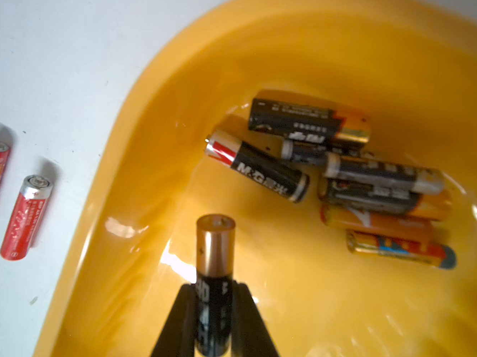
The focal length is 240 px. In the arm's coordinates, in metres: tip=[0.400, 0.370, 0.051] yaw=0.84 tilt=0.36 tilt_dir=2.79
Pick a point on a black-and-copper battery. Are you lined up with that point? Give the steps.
Black-and-copper battery: at (215, 243)
Going straight down, the gripper lands at: (211, 296)
Offset right in the picture ≈ 0.003 m
Offset up in the picture ≈ 0.027 m
Picture right, in the arm's axes = (cos(yaw), sin(yaw)) = (cos(0.84), sin(0.84)) = (0.667, 0.745)
Picture up, in the arm's axes = (-sin(yaw), cos(yaw)) = (-0.745, 0.667)
Move = offset right × picture right + offset up × picture up = 0.003 × (0.667, 0.745) + 0.027 × (-0.745, 0.667) = (-0.018, 0.020) m
New position = tip + move = (0.400, 0.370) + (-0.018, 0.020) = (0.382, 0.390) m
Distance to move = √((-0.018)² + 0.020²) = 0.027 m
Lined up (within 0.02 m)? 0.027 ≥ 0.02, so no
